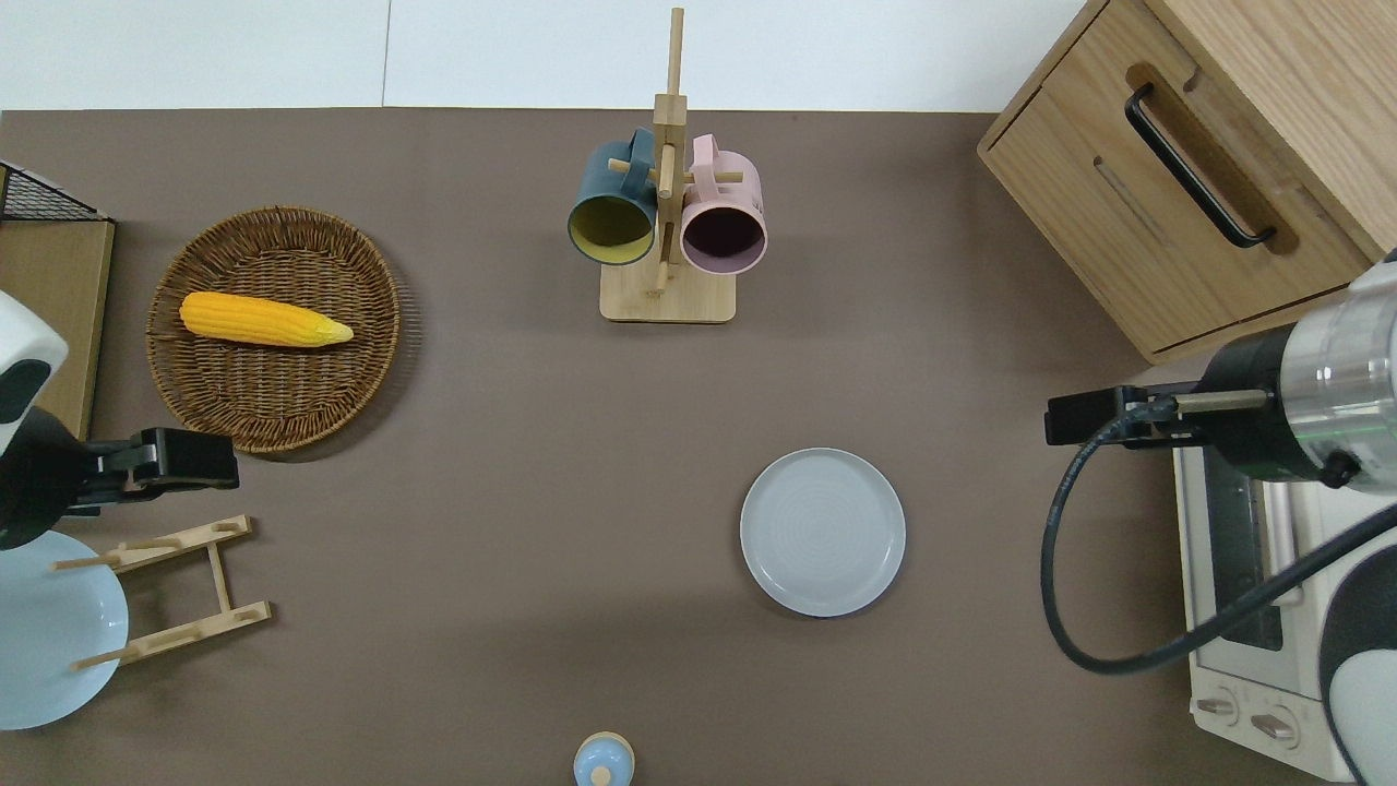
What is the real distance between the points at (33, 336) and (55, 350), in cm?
1.0
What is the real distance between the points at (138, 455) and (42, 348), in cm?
9.6
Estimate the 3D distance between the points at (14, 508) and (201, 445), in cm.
8.8
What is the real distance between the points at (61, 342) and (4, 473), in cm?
6.8
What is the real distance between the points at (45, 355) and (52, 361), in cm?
0.6
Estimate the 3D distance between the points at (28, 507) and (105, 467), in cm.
4.6
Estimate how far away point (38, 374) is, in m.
0.322
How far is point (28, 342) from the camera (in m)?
0.312
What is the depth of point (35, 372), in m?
0.319
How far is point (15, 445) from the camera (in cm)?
34.4
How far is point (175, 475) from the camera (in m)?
0.403
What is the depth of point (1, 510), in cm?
33.9
